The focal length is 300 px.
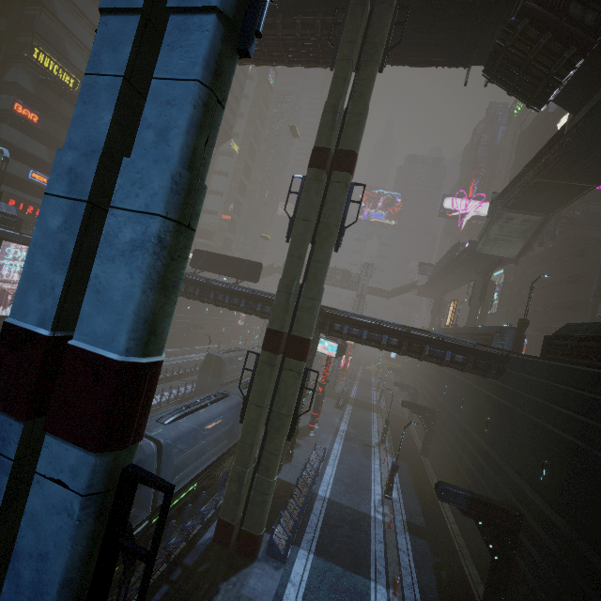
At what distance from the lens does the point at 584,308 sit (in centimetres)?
3294

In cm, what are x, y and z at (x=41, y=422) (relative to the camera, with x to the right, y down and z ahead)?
(-345, 162, 400)

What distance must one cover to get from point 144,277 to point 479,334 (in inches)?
1120

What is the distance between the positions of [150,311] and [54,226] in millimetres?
1821

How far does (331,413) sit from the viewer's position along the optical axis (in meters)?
37.4

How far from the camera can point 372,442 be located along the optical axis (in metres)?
31.2

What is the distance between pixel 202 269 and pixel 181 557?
23007 mm

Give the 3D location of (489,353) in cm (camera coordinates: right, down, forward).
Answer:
(1164, 326, 1848)

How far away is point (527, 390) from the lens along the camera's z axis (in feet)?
51.3

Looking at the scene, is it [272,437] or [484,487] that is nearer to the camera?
[272,437]

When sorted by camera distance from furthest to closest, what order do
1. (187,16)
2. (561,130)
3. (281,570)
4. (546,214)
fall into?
1. (546,214)
2. (561,130)
3. (281,570)
4. (187,16)

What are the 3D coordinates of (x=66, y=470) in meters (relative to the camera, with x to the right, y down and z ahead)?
(-2.79, 2.03, 3.58)

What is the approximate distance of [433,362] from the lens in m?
20.0

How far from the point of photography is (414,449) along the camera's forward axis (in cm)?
3234

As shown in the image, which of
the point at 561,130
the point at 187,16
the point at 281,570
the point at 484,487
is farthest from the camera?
the point at 561,130

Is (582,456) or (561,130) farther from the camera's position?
(561,130)

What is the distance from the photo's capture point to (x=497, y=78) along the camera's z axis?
17.5 metres

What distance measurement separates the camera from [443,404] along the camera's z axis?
29.9 meters

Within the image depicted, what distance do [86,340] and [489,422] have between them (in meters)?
22.8

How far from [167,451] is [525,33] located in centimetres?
2672

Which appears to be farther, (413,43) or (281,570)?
(413,43)

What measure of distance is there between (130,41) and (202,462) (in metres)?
18.2

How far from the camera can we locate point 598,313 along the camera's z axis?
26203 mm
